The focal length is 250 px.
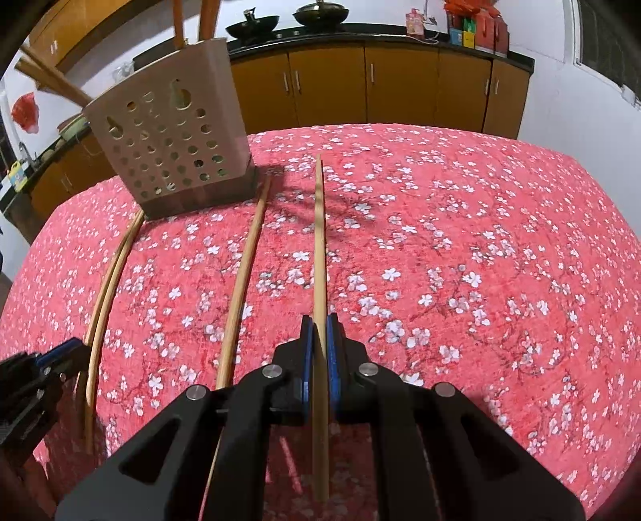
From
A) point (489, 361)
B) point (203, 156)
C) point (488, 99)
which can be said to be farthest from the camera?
point (488, 99)

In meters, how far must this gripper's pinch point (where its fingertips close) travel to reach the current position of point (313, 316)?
0.008

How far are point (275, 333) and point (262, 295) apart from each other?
2.7 centimetres

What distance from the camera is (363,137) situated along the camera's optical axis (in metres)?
0.27

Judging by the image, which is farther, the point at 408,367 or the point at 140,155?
the point at 140,155

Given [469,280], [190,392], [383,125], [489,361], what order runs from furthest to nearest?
1. [383,125]
2. [469,280]
3. [489,361]
4. [190,392]

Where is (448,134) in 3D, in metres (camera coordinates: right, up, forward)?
(0.179, 0.175, 0.280)

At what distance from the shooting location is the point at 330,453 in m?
0.09

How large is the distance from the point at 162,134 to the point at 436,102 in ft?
4.80

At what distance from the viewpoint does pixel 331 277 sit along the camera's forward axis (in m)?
0.15

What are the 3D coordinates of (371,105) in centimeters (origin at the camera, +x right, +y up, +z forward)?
(28.0, 83.3, 112.6)

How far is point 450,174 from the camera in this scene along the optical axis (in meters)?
0.21

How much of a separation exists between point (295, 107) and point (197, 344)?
4.282 feet

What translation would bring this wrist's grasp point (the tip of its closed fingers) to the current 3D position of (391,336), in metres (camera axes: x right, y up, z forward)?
(0.036, -0.004, -0.007)

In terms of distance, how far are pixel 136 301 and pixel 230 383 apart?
0.348 ft

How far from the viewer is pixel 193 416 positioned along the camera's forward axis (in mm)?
51

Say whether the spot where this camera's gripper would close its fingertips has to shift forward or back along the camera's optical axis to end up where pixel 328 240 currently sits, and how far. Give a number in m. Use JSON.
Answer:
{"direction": "forward", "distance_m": 0.041}

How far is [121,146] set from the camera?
0.14 m

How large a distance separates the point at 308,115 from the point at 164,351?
132.7 centimetres

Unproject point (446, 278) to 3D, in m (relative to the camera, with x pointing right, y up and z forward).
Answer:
(0.079, -0.011, 0.141)

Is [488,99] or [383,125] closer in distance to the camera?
[383,125]

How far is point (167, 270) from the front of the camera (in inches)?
6.57

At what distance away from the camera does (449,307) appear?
0.422 feet

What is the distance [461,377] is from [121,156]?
0.29 metres

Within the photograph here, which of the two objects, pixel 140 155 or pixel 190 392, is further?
pixel 140 155

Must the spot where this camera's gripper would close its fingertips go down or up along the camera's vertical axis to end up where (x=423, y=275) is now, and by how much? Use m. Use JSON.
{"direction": "up", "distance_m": 0.027}

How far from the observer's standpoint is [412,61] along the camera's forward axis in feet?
2.96
